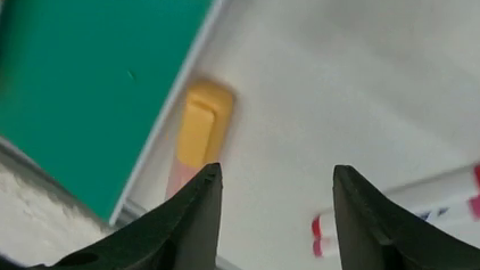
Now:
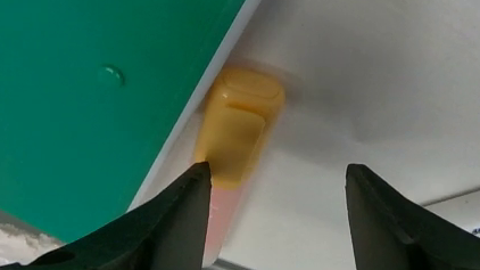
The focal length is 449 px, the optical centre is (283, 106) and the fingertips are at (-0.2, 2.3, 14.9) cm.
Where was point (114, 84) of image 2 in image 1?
[129, 82]
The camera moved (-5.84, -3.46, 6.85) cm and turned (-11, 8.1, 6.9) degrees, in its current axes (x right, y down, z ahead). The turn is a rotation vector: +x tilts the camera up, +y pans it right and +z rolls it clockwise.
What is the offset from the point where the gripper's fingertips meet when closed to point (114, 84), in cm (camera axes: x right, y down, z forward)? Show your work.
In image 1: (129, 82)
Lens distortion: small
Corrected for the turn = (129, 82) rotated by (11, -8.1, -6.9) degrees = (41, 14)
Shift in x = 41 - 114 = -73 px
Pixels from centre = 41 - 283 = -242 px
Depth = (focal length × move right - pixels from centre × move ahead) / shift = (449 × (-5.84) - (-242) × 6.85) / (-73) = (-2622.16 - (-1657.7)) / (-73) = -964.46 / (-73) = 13.2 cm
Right of the camera = (x - centre x) × depth / focal length = (114 - 283) × 13.2 / 449 = -5.0 cm
Down from the camera = (y - centre y) × depth / focal length = (84 - 106) × 13.2 / 449 = -0.6 cm
Offset = (right, down, depth) - fingertips = (-5.0, -0.6, 13.2) - (-0.2, 2.3, 14.9) = (-4.8, -2.9, -1.7) cm
Between the fingers? no
